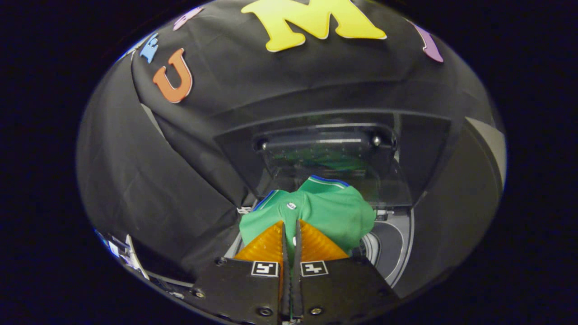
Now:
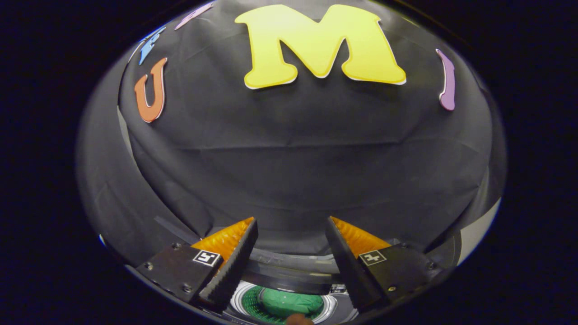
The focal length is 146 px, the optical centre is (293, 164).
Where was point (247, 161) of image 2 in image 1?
[279, 108]
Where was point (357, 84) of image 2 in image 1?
[351, 41]
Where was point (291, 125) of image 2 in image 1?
[310, 73]
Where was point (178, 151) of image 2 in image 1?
[211, 118]
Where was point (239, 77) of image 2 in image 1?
[261, 46]
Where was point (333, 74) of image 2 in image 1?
[331, 36]
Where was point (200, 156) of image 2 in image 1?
[235, 115]
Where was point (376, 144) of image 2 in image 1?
[380, 82]
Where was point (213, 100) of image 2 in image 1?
[241, 66]
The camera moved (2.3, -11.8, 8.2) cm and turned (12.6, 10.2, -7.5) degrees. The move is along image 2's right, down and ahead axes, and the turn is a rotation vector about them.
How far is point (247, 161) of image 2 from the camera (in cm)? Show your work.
Match in image 1: (279, 108)
Lens distortion: too large to triangulate
Depth by eye ~ 42.1 cm
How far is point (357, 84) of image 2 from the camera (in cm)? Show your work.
Match in image 1: (351, 41)
Lens distortion: too large to triangulate
Depth by eye ~ 25.3 cm
